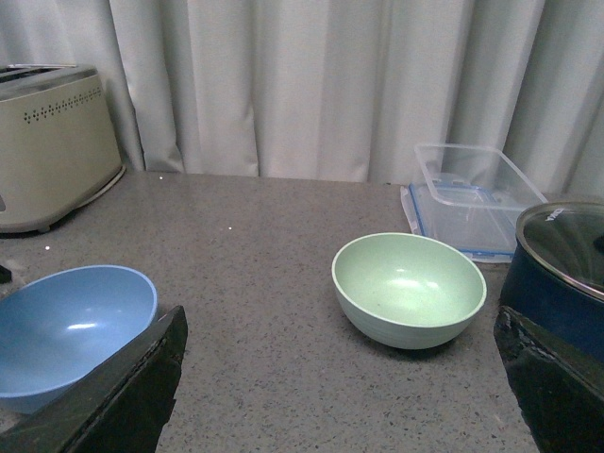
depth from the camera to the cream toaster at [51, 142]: 50.7 cm
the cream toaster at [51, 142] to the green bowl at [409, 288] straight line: 50.2 cm
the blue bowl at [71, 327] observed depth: 34.9 cm
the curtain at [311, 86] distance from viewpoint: 58.5 cm
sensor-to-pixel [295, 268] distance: 44.5 cm
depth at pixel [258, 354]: 33.4 cm
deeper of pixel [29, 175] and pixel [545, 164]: pixel [545, 164]
